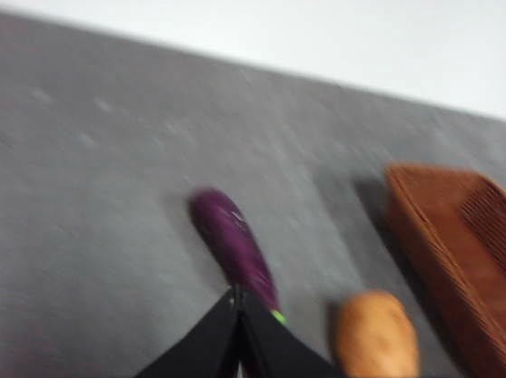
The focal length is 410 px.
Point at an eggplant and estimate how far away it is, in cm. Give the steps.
Position in the image: (233, 247)
Edges: (218, 264), (255, 242)
Size in pixels = sqrt((255 - 218)^2 + (264 - 242)^2) = 43 px
Actual size: about 4.0 cm
Distance = focal length * actual size / size in pixels = 410 * 4.0 / 43 = 38.1 cm
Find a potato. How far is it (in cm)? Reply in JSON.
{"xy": [377, 335], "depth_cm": 32.4}
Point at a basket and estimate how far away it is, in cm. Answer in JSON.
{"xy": [450, 264], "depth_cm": 41.3}
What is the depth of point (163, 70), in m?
0.593
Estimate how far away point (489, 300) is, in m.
0.482
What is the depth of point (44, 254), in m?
0.329
